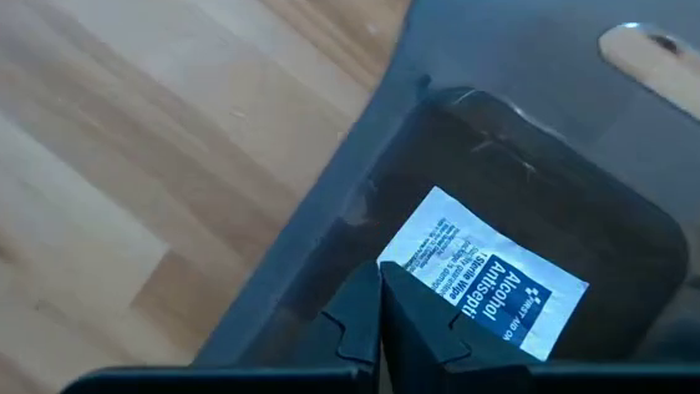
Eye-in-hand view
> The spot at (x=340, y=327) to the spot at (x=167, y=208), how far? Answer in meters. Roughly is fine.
0.13 m
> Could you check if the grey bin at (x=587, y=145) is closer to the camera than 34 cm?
yep
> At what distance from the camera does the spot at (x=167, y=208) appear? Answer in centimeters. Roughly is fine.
17 cm
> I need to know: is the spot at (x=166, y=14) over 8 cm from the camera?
yep
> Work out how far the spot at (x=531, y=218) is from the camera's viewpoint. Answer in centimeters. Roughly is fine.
16 cm
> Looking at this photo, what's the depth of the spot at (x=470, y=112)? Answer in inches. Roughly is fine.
6 in
